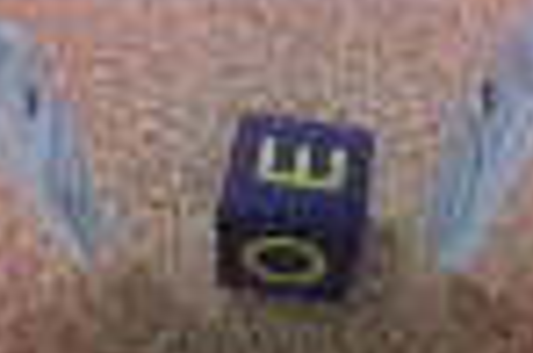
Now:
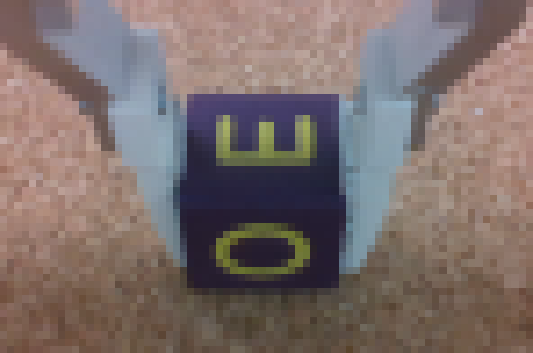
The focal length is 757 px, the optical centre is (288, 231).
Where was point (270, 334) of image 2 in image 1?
[267, 319]
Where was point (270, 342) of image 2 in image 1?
[266, 325]
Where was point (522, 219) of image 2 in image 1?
[510, 231]
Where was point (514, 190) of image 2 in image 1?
[507, 204]
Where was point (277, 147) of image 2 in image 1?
moved
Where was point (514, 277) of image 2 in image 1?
[496, 284]
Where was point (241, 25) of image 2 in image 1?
[270, 35]
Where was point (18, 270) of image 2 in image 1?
[51, 245]
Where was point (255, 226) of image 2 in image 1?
moved
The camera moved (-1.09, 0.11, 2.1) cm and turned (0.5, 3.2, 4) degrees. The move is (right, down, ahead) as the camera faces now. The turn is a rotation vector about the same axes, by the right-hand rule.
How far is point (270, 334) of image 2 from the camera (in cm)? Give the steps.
In image 1: (267, 319)
Lens distortion: small
Without the rotation = (267, 319) rotated by (-0.5, -3.2, -4) degrees = (231, 329)
Disparity in x = 231 − 270 = -39 px
Pixels from centre = 231 − 288 = -57 px
Depth = (focal length × move right − pixels from centre × move ahead) / disparity = (757 × (-1.09) − (-57) × 2.1) / (-39) = (-825.13 − (-119.7)) / (-39) = -705.43 / (-39) = 18.1 cm
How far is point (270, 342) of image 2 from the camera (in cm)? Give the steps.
In image 1: (266, 325)
Lens distortion: small
Without the rotation = (266, 325) rotated by (-0.5, -3.2, -4) degrees = (230, 335)
Disparity in x = 230 − 270 = -40 px
Pixels from centre = 230 − 288 = -58 px
Depth = (focal length × move right − pixels from centre × move ahead) / disparity = (757 × (-1.09) − (-58) × 2.1) / (-40) = (-825.13 − (-121.8)) / (-40) = -703.33 / (-40) = 17.6 cm
